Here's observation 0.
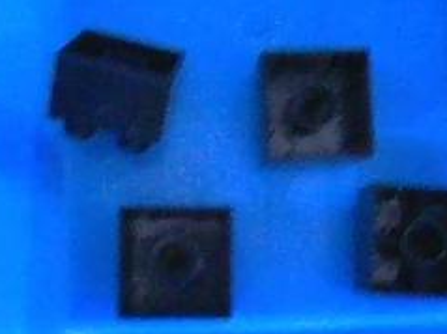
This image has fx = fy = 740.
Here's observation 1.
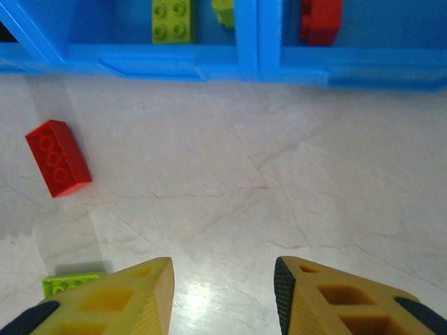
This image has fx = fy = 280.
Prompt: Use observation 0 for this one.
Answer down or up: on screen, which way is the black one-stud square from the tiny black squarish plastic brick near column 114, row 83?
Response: down

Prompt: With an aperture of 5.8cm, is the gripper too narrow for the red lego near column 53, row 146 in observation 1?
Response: Nope

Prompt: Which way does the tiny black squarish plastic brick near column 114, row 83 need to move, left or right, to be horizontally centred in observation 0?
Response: right

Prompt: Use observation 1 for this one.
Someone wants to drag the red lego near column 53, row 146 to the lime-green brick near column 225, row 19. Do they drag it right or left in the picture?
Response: right

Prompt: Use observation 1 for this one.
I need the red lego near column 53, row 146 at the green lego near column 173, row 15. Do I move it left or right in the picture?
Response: right

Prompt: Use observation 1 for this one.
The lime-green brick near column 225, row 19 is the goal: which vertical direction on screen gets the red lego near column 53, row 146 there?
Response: up

